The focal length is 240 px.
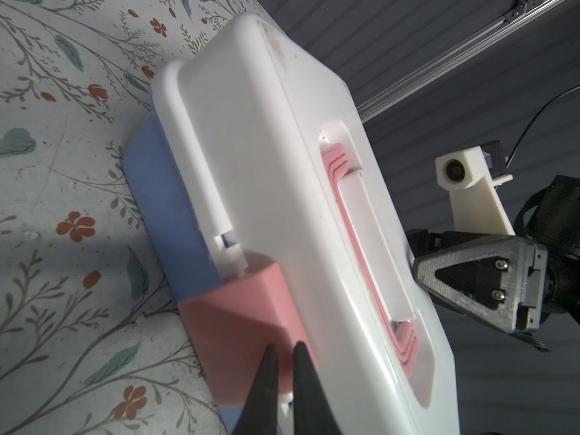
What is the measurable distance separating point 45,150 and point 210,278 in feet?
0.381

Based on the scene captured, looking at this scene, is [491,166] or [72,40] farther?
[491,166]

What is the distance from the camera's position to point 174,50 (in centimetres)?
24.0

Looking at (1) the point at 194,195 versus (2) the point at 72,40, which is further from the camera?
(2) the point at 72,40

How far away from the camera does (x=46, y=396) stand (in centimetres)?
10.8

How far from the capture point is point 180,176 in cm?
12.2

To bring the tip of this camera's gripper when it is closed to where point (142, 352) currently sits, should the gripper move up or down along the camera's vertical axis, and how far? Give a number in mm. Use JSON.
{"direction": "down", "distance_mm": 24}

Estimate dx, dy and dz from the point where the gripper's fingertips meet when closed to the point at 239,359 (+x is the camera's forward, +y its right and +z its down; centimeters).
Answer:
(2.6, -2.2, 1.4)

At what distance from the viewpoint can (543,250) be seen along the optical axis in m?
0.191

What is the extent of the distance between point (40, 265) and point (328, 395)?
15.2 cm

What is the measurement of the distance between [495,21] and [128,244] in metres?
0.898

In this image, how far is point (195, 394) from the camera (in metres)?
0.159

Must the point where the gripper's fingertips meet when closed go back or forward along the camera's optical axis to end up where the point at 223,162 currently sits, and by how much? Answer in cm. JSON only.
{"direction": "forward", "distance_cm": 1.9}

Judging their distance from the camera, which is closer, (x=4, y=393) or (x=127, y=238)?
(x=4, y=393)

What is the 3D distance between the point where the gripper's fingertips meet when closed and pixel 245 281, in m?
0.032

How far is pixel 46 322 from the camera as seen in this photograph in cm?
11.6

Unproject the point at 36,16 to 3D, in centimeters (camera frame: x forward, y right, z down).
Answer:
(15.2, -16.1, -11.9)

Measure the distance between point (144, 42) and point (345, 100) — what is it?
18.4 centimetres

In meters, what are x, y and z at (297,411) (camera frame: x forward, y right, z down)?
(0.066, 0.002, 0.049)

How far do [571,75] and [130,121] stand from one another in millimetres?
854

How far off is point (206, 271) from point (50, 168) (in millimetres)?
104

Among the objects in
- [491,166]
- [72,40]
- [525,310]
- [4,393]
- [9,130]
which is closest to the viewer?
[4,393]

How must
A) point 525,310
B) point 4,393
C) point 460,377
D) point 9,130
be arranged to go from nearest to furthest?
point 4,393 → point 9,130 → point 525,310 → point 460,377

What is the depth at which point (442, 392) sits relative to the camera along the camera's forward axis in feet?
0.487

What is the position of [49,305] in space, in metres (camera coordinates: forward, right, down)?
(0.118, -0.119, 0.040)

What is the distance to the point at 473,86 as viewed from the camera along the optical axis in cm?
65.4

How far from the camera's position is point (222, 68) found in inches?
4.16
